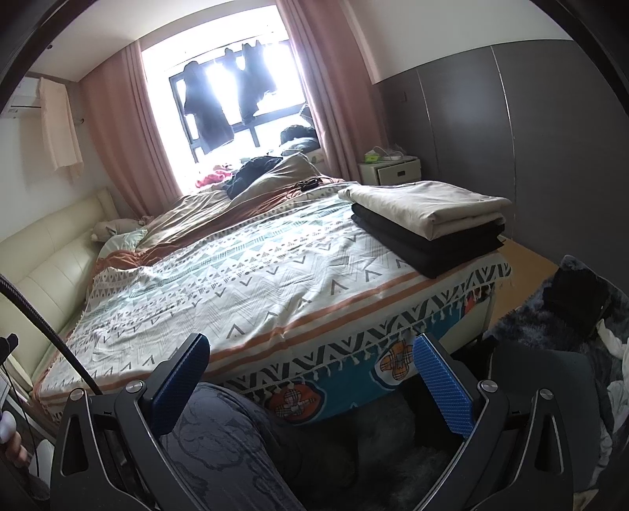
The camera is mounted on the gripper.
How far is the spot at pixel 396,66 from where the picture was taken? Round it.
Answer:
~1.42m
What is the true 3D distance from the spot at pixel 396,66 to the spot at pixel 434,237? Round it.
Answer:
~1.88m
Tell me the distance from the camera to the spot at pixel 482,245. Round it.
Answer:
~0.52m
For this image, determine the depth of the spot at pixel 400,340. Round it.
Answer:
~0.55m
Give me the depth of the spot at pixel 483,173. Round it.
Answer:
~1.22m
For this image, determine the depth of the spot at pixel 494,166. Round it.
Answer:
~1.11m
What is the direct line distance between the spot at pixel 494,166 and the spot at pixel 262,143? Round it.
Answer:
~2.38m
